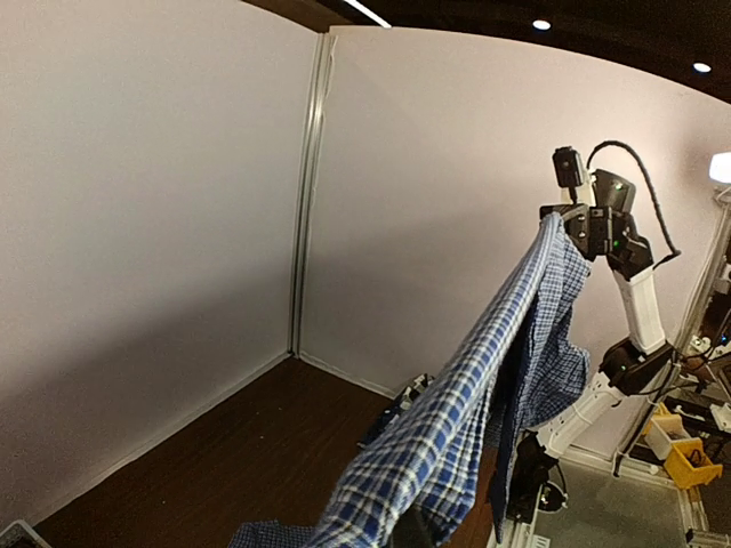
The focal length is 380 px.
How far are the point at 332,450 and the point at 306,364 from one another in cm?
35.1

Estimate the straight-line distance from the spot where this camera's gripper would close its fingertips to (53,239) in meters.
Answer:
0.643

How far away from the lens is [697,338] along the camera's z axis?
2.145 feet

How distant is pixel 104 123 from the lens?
1.585 feet

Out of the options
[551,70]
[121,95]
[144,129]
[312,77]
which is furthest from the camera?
[312,77]

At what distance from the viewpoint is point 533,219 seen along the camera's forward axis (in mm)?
806

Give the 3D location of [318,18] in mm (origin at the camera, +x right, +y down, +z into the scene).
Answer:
(-539, -2525, 3009)

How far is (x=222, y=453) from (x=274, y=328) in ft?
1.412

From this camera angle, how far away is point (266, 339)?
107.5 centimetres

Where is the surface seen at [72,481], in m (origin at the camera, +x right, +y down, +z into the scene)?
(-0.610, 0.394, 0.539)

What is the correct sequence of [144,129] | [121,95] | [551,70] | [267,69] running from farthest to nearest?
[267,69], [551,70], [144,129], [121,95]

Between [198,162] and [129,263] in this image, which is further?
[198,162]

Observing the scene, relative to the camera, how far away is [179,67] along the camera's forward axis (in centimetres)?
57.1

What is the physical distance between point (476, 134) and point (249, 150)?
0.520 metres

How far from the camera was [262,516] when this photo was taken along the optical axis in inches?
24.30

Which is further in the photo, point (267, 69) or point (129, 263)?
point (267, 69)

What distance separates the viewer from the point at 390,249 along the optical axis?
0.981 metres

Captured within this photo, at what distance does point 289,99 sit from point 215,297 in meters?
0.520

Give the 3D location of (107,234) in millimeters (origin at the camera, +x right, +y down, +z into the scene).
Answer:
(-467, -90, 557)

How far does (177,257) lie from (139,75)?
368 mm

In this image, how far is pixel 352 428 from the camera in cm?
89.8

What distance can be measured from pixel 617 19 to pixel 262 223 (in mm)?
3365

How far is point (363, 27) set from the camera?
0.838 m

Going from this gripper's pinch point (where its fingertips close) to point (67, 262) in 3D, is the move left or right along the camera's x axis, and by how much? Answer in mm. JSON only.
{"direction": "left", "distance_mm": 509}

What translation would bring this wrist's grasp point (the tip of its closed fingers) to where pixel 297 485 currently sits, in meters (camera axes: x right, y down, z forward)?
(-0.160, 0.357, 0.613)

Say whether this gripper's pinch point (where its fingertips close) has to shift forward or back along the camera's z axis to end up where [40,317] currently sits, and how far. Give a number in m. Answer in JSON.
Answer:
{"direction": "forward", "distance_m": 0.371}
